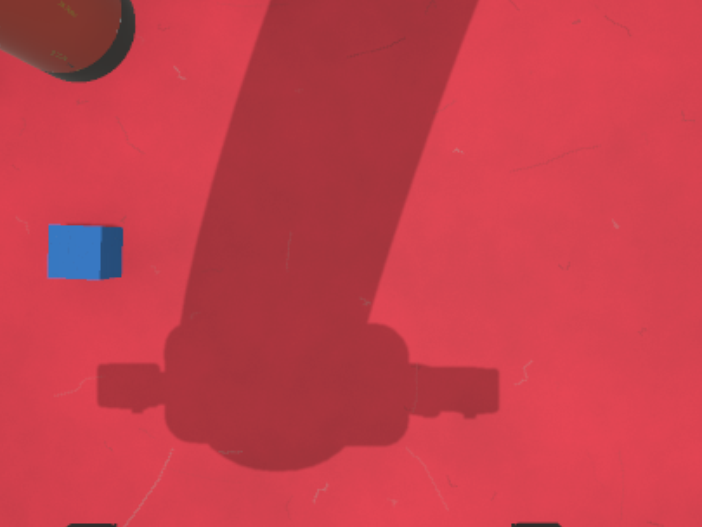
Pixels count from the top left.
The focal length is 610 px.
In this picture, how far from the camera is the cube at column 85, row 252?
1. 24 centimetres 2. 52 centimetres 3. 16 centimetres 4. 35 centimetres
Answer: 1
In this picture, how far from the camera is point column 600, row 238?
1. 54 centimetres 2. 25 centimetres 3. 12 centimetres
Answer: 2
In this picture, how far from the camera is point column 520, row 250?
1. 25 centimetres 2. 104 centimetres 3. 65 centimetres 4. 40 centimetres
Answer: 1
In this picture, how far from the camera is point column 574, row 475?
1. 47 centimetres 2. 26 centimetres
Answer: 2
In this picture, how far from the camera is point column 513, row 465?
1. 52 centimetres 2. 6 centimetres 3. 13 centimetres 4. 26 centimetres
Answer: 4
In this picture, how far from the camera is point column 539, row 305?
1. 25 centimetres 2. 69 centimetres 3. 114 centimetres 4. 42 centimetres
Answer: 1
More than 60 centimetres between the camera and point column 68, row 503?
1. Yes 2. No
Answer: 2
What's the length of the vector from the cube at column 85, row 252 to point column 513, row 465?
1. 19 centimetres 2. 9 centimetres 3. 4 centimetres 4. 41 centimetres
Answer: 1
